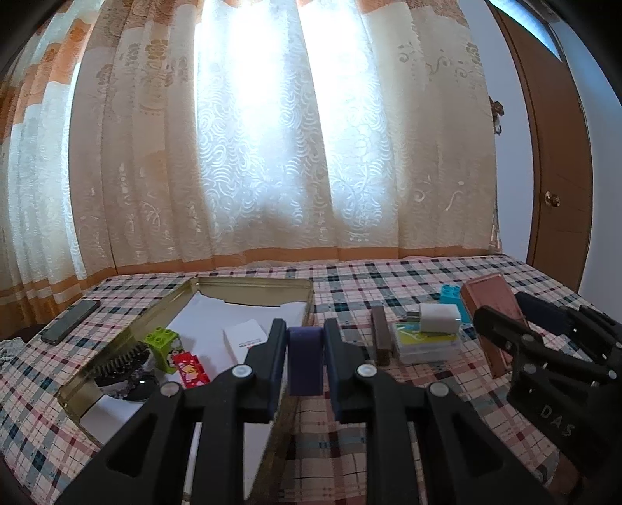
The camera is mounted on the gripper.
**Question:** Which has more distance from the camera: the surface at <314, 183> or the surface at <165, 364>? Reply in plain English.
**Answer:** It's the surface at <314, 183>.

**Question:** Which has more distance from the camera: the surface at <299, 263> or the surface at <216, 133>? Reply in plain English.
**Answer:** It's the surface at <299, 263>.

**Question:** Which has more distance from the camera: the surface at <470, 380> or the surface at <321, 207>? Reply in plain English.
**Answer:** It's the surface at <321, 207>.

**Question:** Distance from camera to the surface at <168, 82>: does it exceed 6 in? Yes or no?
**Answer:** yes

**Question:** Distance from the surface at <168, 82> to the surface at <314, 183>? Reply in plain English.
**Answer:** 16.3 in

